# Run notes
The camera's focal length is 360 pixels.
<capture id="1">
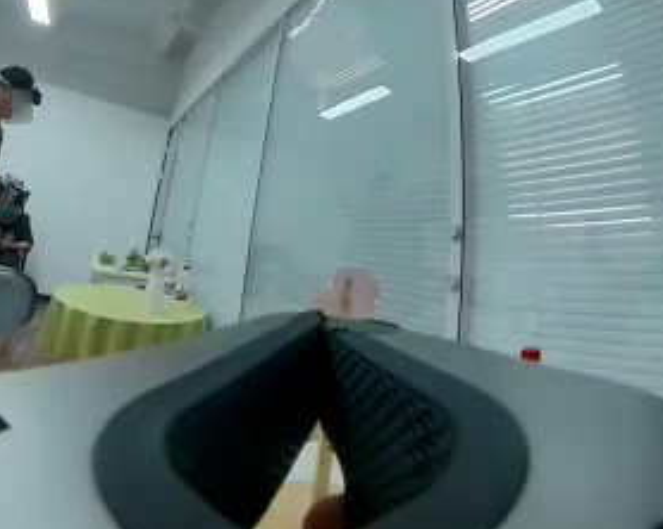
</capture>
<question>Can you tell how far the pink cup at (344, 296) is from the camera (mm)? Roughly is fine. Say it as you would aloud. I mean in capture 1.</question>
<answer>three hundred fifty millimetres</answer>
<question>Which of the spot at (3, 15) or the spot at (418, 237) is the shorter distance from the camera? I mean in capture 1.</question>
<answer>the spot at (418, 237)</answer>
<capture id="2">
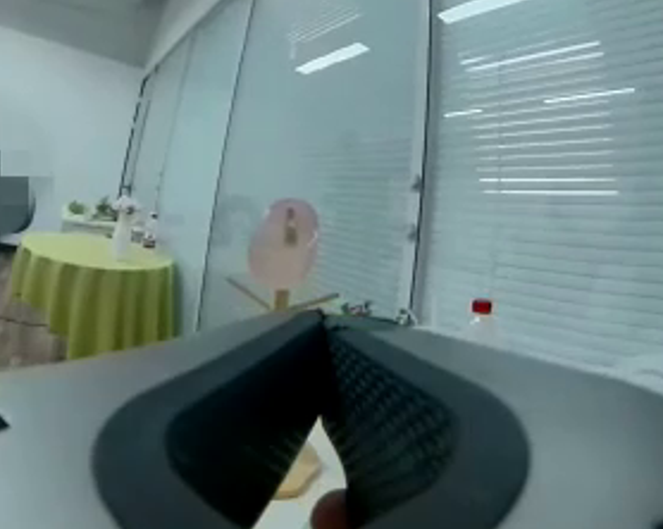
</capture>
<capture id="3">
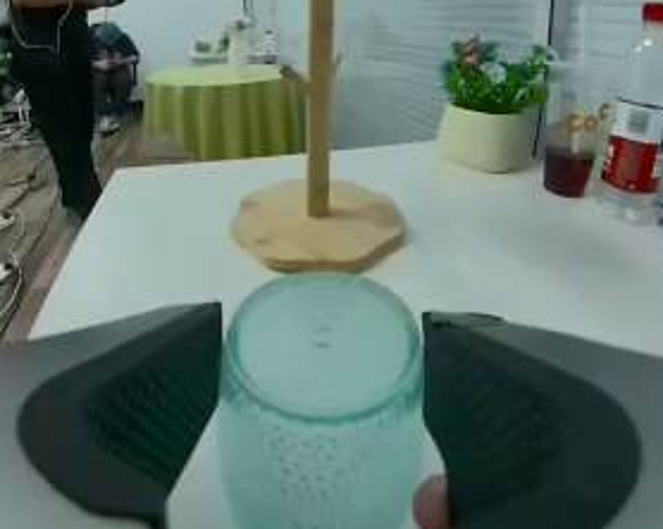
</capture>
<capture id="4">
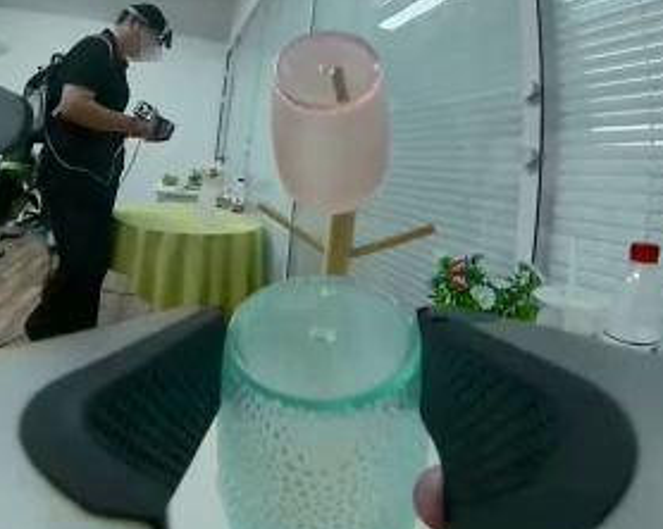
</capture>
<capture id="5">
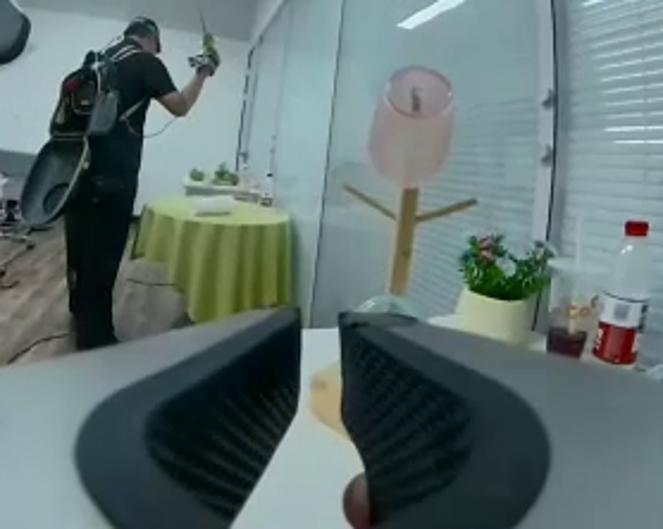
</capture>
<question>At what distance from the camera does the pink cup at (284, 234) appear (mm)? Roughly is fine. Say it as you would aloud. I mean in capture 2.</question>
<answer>three hundred twenty-four millimetres</answer>
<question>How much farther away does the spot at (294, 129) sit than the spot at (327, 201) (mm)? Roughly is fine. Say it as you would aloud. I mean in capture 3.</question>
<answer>one thousand three hundred thirty millimetres</answer>
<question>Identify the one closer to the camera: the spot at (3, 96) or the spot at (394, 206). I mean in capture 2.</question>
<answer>the spot at (394, 206)</answer>
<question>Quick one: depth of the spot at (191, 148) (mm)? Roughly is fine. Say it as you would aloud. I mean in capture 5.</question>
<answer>three thousand seven hundred thirty-five millimetres</answer>
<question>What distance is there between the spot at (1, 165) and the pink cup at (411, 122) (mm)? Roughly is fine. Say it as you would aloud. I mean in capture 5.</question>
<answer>four thousand five hundred twenty-nine millimetres</answer>
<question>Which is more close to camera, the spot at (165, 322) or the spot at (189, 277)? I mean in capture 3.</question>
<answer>the spot at (165, 322)</answer>
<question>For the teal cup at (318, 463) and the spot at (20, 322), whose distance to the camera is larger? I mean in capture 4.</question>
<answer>the spot at (20, 322)</answer>
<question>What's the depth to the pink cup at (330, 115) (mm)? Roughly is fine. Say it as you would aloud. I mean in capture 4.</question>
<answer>one hundred forty-nine millimetres</answer>
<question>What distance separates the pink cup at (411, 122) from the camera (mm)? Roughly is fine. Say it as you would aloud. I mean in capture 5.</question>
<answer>two hundred forty-three millimetres</answer>
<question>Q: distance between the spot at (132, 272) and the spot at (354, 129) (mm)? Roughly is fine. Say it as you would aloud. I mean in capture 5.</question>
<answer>two thousand one hundred eleven millimetres</answer>
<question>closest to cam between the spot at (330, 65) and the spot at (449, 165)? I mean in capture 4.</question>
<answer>the spot at (330, 65)</answer>
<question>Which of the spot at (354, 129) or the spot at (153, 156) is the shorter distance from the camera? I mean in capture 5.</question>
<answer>the spot at (354, 129)</answer>
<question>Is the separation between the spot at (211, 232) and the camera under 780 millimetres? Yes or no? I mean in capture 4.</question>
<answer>no</answer>
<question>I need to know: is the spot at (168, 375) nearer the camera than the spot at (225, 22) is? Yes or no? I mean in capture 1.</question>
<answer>yes</answer>
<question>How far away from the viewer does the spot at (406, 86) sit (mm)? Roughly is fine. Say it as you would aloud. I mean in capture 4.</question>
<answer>seven hundred seventy-one millimetres</answer>
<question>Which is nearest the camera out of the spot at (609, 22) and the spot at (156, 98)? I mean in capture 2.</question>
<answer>the spot at (609, 22)</answer>
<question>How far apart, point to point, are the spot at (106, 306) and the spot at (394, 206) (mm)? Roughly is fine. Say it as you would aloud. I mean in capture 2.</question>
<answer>one thousand three hundred eleven millimetres</answer>
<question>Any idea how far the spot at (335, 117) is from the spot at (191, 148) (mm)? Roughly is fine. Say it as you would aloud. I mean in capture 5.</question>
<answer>two thousand eight hundred sixty-four millimetres</answer>
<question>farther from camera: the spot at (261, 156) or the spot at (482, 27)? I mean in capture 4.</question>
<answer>the spot at (261, 156)</answer>
